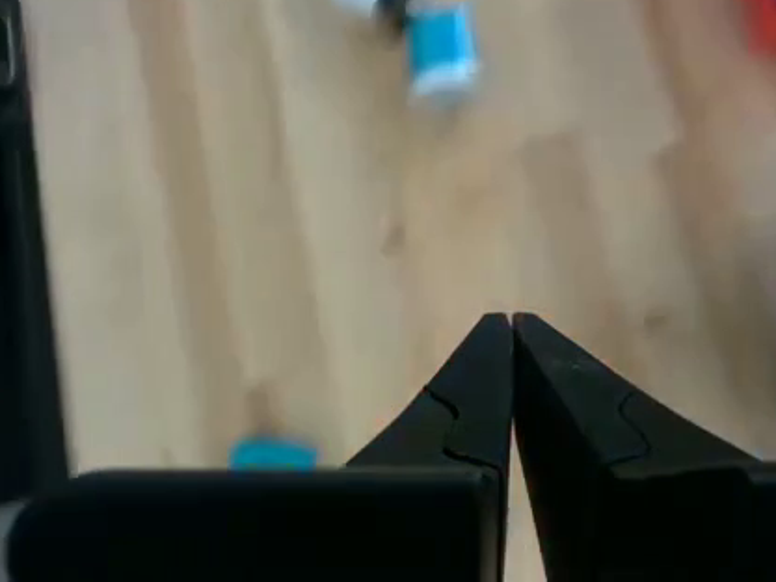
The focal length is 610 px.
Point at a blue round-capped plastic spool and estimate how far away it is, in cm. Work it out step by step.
Location: (441, 41)
Edges: (411, 58), (477, 53)
Span in pixels = sqrt((477 - 411)^2 + (58 - 53)^2) = 66 px
Real span: about 2.9 cm
Distance from the camera = focal length * real span / span in pixels = 610 * 2.9 / 66 = 26.8 cm
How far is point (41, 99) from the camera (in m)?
0.326
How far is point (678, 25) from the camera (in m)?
0.274
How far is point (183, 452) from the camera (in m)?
0.287
